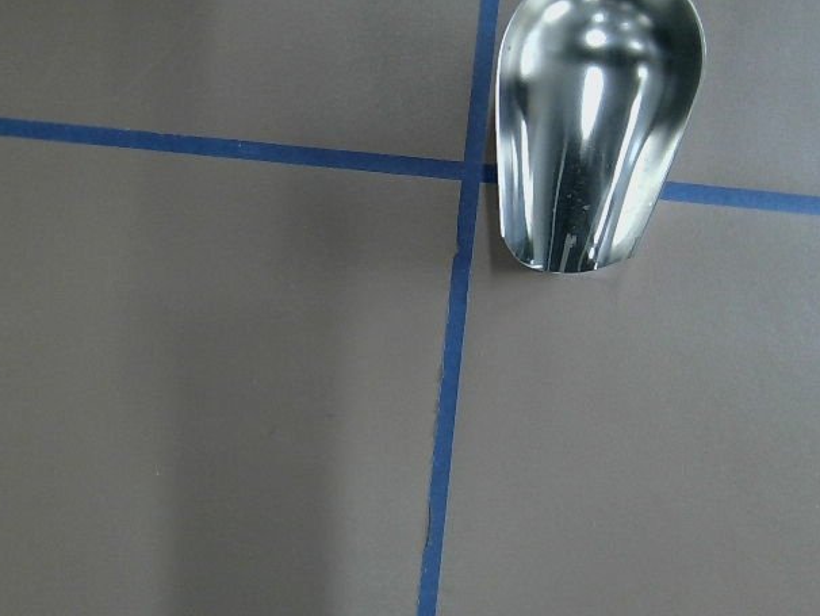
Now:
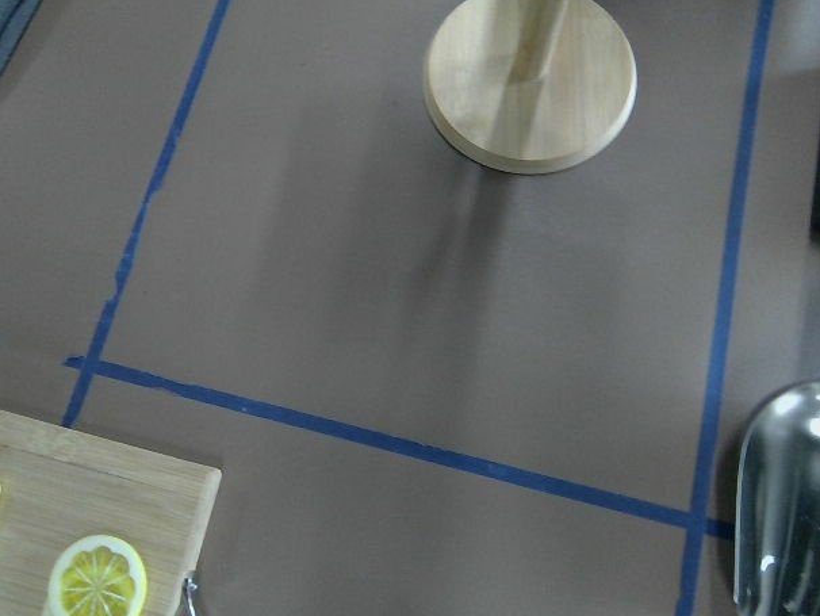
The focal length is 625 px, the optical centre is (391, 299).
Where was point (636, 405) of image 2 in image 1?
[400, 53]
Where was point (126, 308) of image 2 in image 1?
out of view
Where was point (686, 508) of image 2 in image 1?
[460, 157]
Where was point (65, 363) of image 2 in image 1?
out of view
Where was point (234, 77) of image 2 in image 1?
out of view
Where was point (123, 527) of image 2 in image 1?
out of view
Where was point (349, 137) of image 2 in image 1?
out of view
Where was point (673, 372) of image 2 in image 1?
[440, 9]
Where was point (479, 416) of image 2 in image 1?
[222, 90]
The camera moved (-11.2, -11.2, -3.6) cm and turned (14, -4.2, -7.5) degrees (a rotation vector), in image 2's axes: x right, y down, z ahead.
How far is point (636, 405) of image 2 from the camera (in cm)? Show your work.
Same point in image 1: (400, 53)
Lens distortion: small
Without the rotation = (400, 53) rotated by (-14, 4.2, 7.5) degrees = (465, 222)
Shift in y = 222 - 405 = -183 px
Pixels from centre = 222 - 299 = -77 px
Depth = (focal length · move down - pixels from centre · move ahead) / shift = (625 · (-11.2) - (-77) · (-3.6)) / (-183) = (-7000 - 277.2) / (-183) = -7277.2 / (-183) = 39.8 cm
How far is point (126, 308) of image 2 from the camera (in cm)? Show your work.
Same point in image 1: out of view, so can't triangulate
Depth by eye ≈ 43.4 cm
